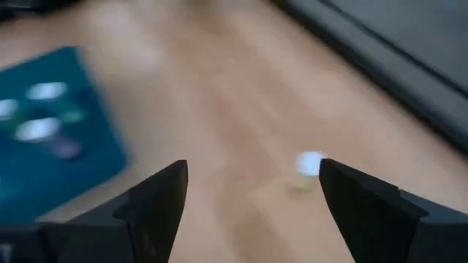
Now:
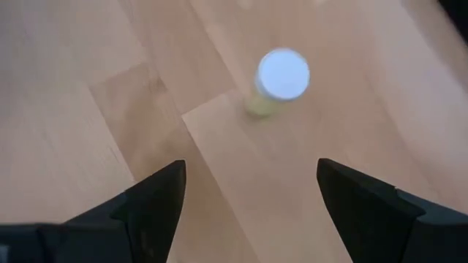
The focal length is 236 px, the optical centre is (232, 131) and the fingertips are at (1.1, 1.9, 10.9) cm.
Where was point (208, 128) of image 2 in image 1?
[268, 201]
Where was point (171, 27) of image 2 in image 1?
[240, 143]
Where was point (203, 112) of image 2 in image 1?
[264, 192]
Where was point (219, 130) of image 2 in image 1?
[275, 202]
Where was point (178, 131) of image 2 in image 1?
[251, 204]
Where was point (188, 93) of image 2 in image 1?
[254, 181]
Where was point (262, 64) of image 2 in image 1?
[298, 157]
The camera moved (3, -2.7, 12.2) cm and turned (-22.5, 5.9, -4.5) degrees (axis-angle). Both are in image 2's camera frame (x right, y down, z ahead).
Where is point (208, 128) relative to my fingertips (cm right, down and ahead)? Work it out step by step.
Same point in image 1: (268, 201)
Lens distortion: small
Without the rotation = (268, 201) rotated by (22.5, -5.9, 4.5) degrees = (241, 108)
Disparity in x = 241 - 208 = 33 px
Pixels from centre = 241 - 232 = 9 px
Depth = (focal length * move right - pixels from centre * move ahead) / disparity = (236 * 3 - 9 * 12.2) / 33 = (708 - 109.8) / 33 = 598.2 / 33 = 18.1 cm
Right of the camera = (x - centre x) * depth / focal length = (208 - 232) * 18.1 / 236 = -1.8 cm
Down from the camera = (y - centre y) * depth / focal length = (128 - 131) * 18.1 / 236 = -0.2 cm
Offset = (right, down, depth) - fingertips = (-1.8, -0.2, 18.1) - (1.1, 1.9, 10.9) = (-2.9, -2.1, 7.2) cm
Would the fingertips close on that exact spot? no
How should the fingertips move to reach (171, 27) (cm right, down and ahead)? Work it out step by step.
Same point in image 1: (240, 143)
Lens distortion: small
Without the rotation = (240, 143) rotated by (22.5, -5.9, 4.5) degrees = (218, 47)
Disparity in x = 218 - 171 = 47 px
Pixels from centre = 218 - 232 = -14 px
Depth = (focal length * move right - pixels from centre * move ahead) / disparity = (236 * 3 - (-14) * 12.2) / 47 = (708 - (-170.8)) / 47 = 878.8 / 47 = 18.7 cm
Right of the camera = (x - centre x) * depth / focal length = (171 - 232) * 18.7 / 236 = -4.8 cm
Down from the camera = (y - centre y) * depth / focal length = (27 - 131) * 18.7 / 236 = -8.2 cm
Offset = (right, down, depth) - fingertips = (-4.8, -8.2, 18.7) - (1.1, 1.9, 10.9) = (-5.9, -10.1, 7.8) cm
Would the fingertips close on that exact spot? no
